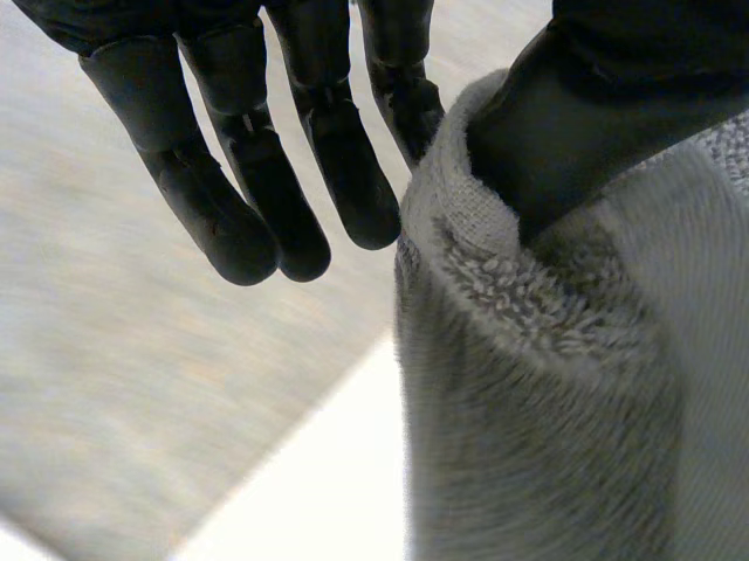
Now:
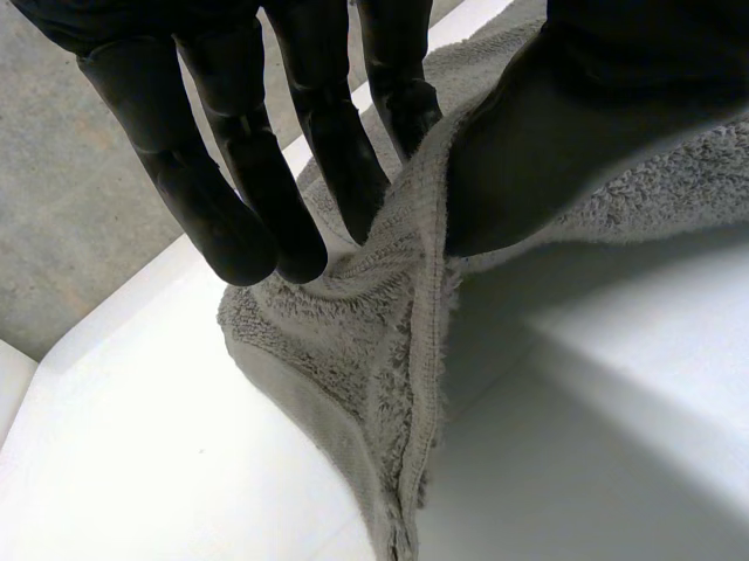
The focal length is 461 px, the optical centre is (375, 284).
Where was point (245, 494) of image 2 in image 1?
out of view
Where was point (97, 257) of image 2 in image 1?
[205, 492]
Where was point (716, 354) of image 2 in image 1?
out of view
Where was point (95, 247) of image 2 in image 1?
[203, 481]
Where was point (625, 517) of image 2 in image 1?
out of view
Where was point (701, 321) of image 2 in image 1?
out of view
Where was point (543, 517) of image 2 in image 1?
out of view
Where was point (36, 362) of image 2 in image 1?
out of view
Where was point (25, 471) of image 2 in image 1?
out of view
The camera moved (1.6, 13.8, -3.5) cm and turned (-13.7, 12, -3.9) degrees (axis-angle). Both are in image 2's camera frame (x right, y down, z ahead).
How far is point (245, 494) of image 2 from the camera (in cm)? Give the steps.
Same point in image 1: out of view, so can't triangulate
Depth by eye ≈ 22.9 cm
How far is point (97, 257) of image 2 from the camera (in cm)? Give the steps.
Same point in image 1: (205, 492)
Lens distortion: small
Corrected for the turn = (205, 492) rotated by (13.7, -12, 3.9) degrees = (91, 369)
Disparity in y = 369 - 257 = 112 px
Pixels from centre = 369 - 284 = 85 px
Depth = (focal length · move down - pixels from centre · move ahead) / disparity = (461 · 13.8 - 85 · (-3.5)) / 112 = (6361.8 - (-297.5)) / 112 = 6659.3 / 112 = 59.5 cm
